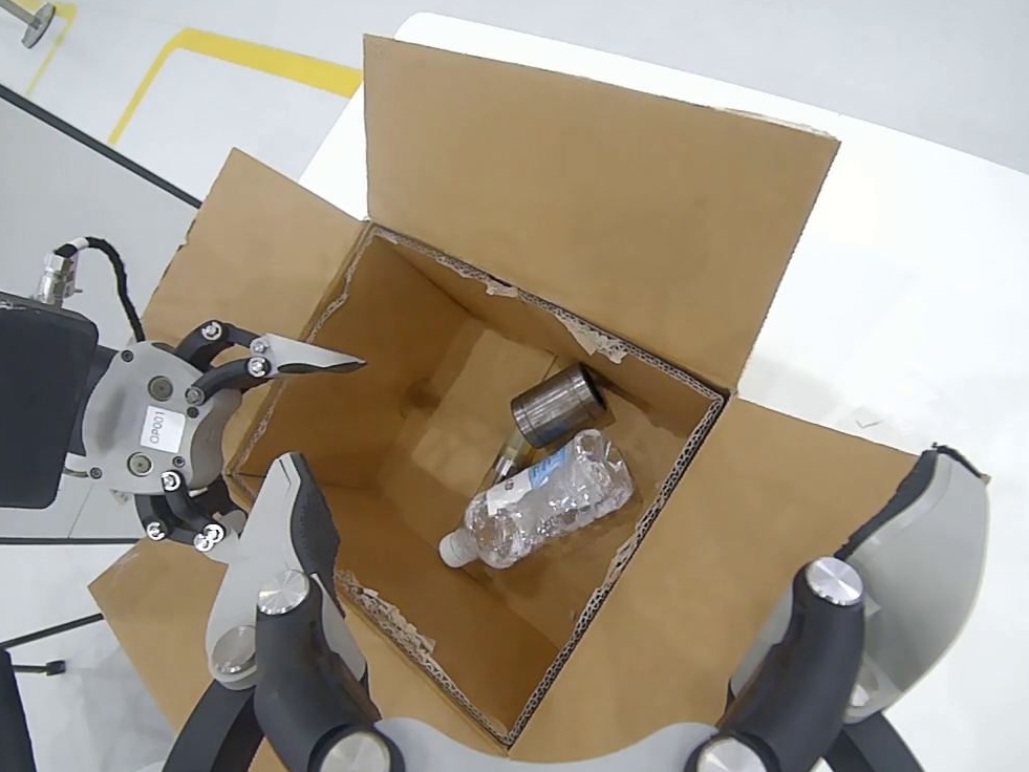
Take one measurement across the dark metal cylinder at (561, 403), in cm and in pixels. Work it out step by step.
Physical size ≈ 7.7 cm
Edges: (517, 426), (597, 386)
Size in pixels = √((597 − 517)² + (426 − 386)²) = 89 px
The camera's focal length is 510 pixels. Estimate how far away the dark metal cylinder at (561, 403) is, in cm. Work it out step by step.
Distance = focal length × physical size ÷ size in pixels = 510 × 7.7 ÷ 89 = 44.1 cm
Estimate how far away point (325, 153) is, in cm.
68.0
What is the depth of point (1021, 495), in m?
0.34
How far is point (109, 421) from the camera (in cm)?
23.6
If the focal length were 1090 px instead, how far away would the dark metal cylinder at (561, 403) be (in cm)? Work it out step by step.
Distance = focal length × physical size ÷ size in pixels = 1090 × 7.7 ÷ 89 = 94.3 cm
